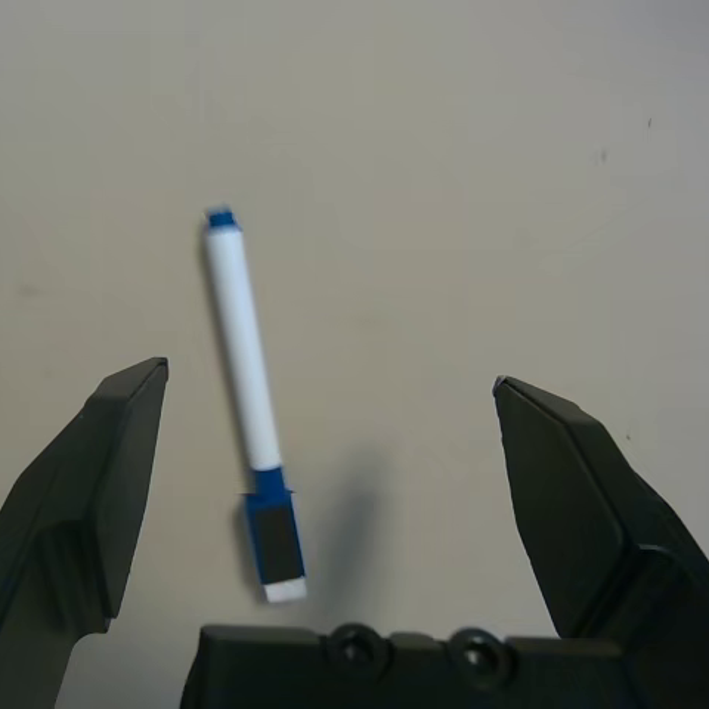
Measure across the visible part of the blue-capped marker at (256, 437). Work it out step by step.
True span ≈ 11.7 cm
Edge pixels: (216, 210), (285, 599)
Span in the image = √((285 − 216)² + (599 − 210)²) = 395 px
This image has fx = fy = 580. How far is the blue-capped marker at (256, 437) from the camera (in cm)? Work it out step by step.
Distance = focal length × true span / span in the image = 580 × 11.7 / 395 = 17.2 cm
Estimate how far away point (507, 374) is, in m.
0.17
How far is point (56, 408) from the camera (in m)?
0.17
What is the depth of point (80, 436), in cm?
9.3
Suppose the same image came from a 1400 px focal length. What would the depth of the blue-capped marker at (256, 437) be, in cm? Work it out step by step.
Distance = focal length × true span / span in the image = 1400 × 11.7 / 395 = 41.5 cm
